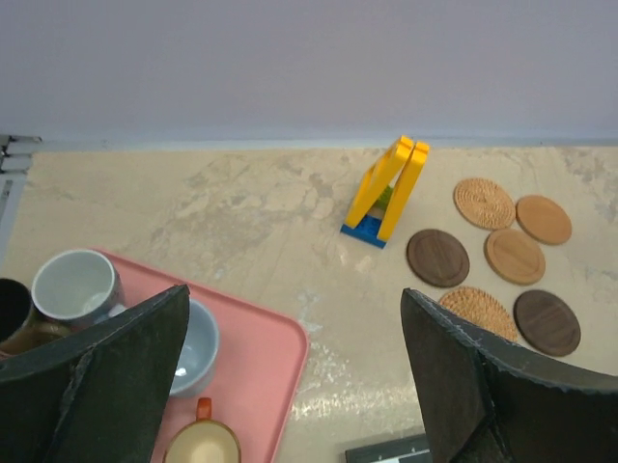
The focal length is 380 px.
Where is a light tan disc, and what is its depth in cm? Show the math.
Position in the image: (468, 303)
Edge pixels: (448, 292), (515, 326)
Apparent size = √((515 - 448)² + (326 - 292)²) = 75 px
Physical size ≈ 9.6 cm
Depth = focal length × physical size / apparent size = 380 × 9.6 / 75 = 48.6 cm
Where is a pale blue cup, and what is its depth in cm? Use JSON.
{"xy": [200, 378], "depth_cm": 31.7}
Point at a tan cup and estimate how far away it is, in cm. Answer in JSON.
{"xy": [205, 441], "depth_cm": 32.3}
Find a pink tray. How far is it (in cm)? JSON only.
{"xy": [263, 349], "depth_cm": 42.3}
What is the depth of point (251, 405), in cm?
39.2
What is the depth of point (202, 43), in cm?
46.5
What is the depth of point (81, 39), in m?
0.438
